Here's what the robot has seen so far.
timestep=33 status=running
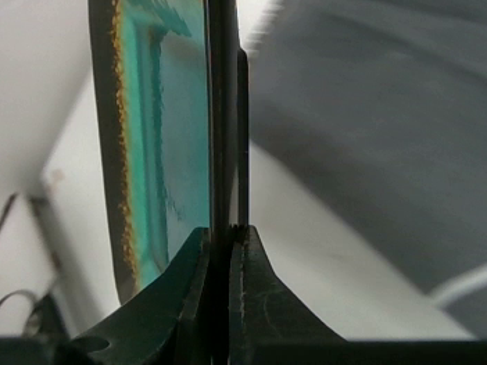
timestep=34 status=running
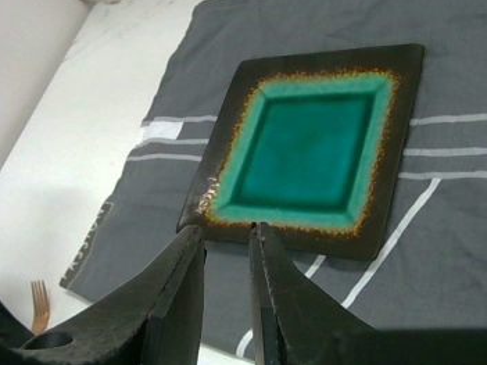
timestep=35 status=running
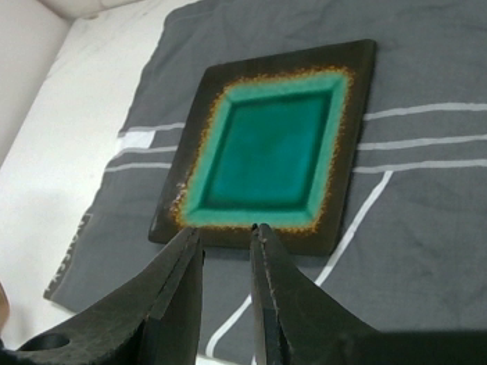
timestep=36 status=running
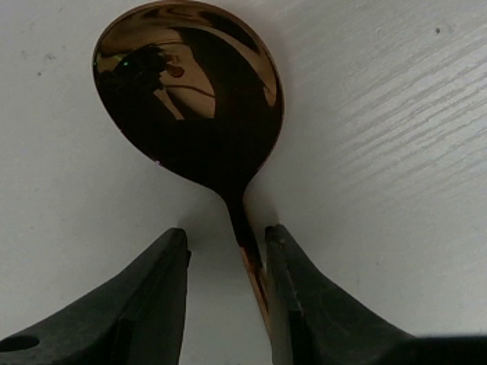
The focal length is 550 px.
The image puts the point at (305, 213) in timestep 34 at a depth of 47.4cm.
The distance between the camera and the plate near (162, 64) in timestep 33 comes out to 21.2cm.
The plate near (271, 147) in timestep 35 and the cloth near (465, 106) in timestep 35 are 17.9cm apart.
